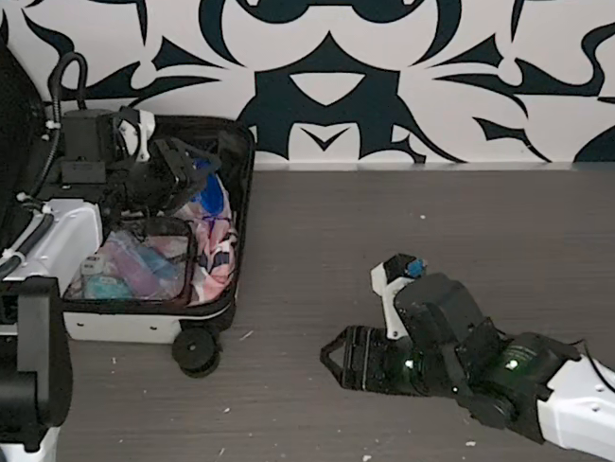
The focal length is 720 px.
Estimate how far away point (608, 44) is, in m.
1.112
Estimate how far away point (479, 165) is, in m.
1.272
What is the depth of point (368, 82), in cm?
116.1
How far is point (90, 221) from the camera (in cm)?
75.1
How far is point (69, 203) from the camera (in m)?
0.752
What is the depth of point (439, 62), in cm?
113.6
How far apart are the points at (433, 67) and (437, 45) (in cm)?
4.2
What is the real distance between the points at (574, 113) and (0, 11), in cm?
92.6
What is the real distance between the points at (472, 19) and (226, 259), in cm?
52.3
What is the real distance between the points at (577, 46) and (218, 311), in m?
0.690
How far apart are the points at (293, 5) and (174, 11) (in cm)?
17.7
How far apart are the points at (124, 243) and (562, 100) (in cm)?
74.4
